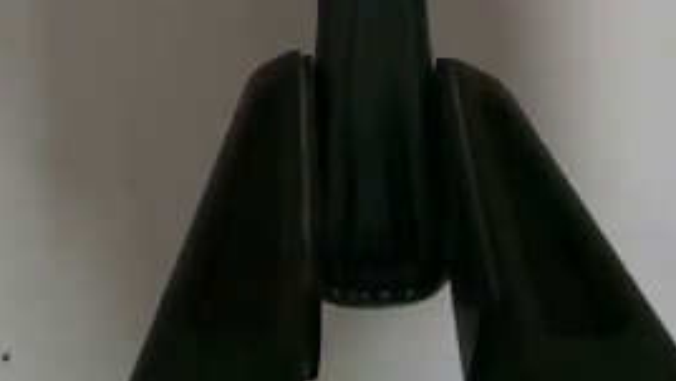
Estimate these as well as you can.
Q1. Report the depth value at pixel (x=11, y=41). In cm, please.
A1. Approx. 16.8 centimeters.

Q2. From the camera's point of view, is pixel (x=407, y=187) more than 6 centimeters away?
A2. Yes.

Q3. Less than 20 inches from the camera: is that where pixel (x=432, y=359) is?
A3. Yes.

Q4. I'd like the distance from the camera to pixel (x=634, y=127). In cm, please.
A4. Approx. 17.4 centimeters.

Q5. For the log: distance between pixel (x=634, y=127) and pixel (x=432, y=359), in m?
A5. Approx. 0.064 meters.

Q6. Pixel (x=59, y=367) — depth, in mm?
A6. Approx. 173 millimeters.

